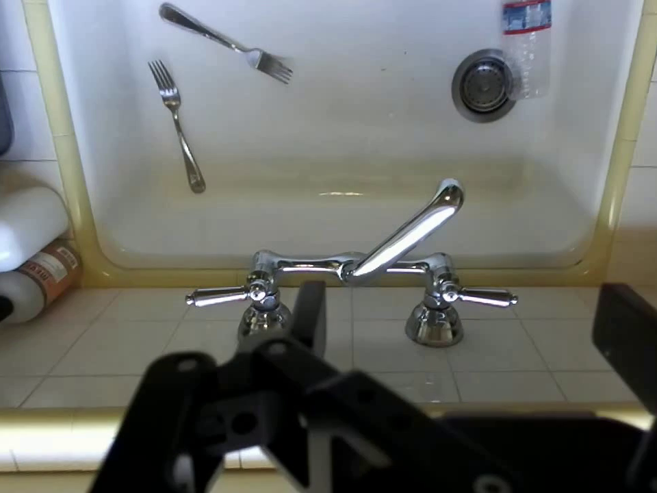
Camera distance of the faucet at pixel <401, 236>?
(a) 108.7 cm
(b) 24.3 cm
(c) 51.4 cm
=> c
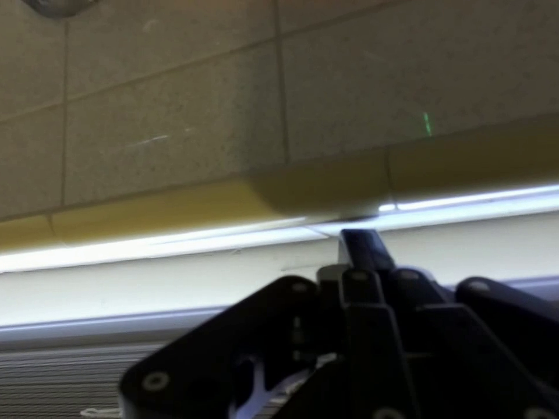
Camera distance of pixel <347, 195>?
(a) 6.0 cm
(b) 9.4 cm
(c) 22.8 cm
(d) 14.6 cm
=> d
